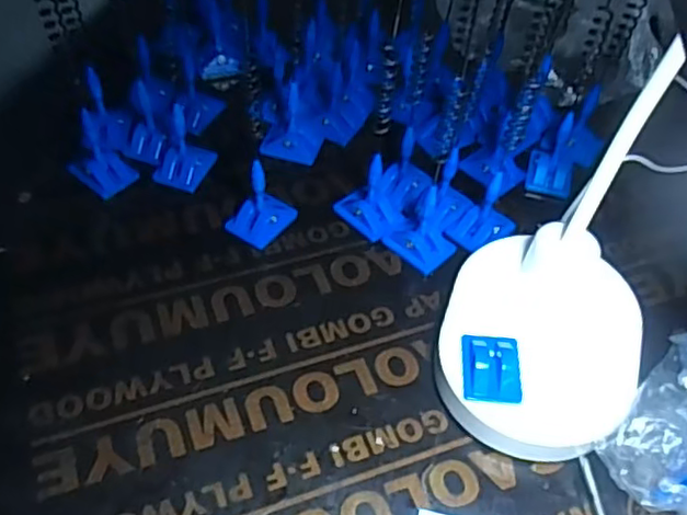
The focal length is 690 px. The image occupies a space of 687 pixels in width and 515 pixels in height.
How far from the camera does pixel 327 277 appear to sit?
1.568 ft

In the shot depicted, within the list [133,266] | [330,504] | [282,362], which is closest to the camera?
[330,504]

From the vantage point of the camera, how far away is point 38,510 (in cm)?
36.3

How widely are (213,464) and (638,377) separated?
0.840ft

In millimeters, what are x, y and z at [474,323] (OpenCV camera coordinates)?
(83, 43, 431)

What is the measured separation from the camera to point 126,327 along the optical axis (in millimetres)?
445

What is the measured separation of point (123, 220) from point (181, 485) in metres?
0.21

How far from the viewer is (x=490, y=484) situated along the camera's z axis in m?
0.38

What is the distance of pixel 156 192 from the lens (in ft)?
1.72

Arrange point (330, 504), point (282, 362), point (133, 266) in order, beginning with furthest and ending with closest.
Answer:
point (133, 266), point (282, 362), point (330, 504)

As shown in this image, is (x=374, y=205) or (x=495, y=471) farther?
(x=374, y=205)

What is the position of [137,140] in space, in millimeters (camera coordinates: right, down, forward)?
(-160, -89, 550)

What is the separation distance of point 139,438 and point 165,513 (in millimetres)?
49

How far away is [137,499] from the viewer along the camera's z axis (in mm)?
370

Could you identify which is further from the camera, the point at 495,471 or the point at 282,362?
the point at 282,362

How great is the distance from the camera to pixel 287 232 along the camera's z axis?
507 mm

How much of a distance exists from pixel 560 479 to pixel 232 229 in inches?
10.88

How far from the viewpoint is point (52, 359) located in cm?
42.7

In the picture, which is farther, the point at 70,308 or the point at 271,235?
the point at 271,235

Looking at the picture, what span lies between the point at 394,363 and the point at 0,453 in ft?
0.77

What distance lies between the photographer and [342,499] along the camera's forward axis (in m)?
0.38

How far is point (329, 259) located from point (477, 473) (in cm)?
18.2

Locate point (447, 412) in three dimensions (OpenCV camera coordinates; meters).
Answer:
(0.064, 0.095, 0.412)
